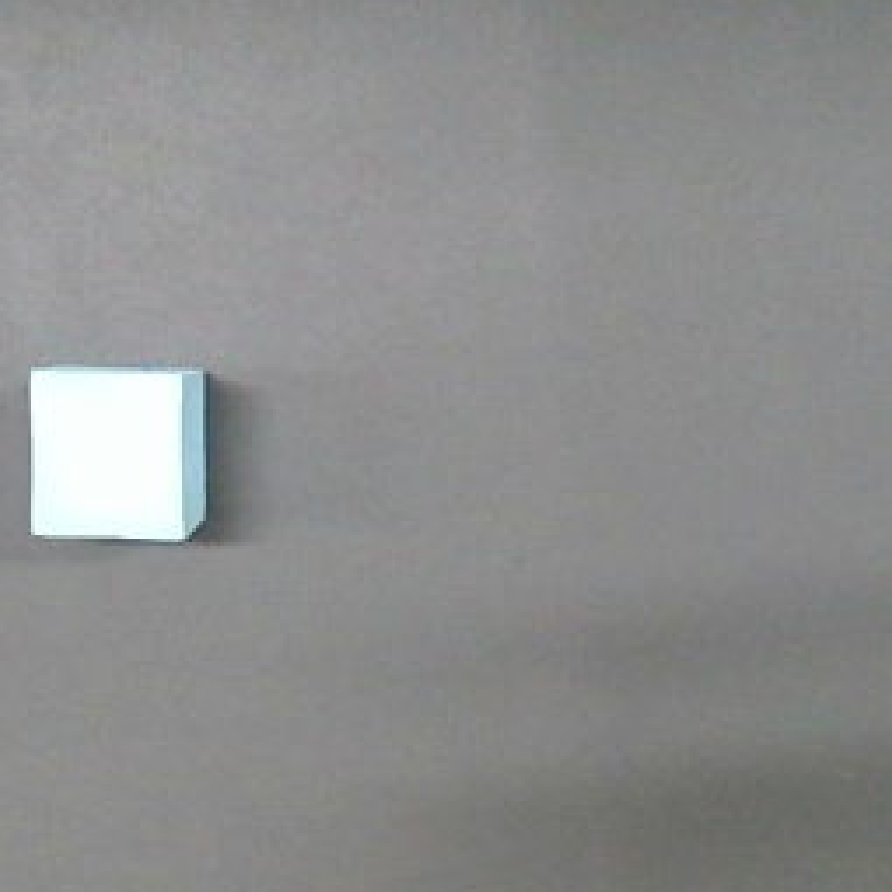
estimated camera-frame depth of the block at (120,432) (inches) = 19.8
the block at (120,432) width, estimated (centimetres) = 6.4
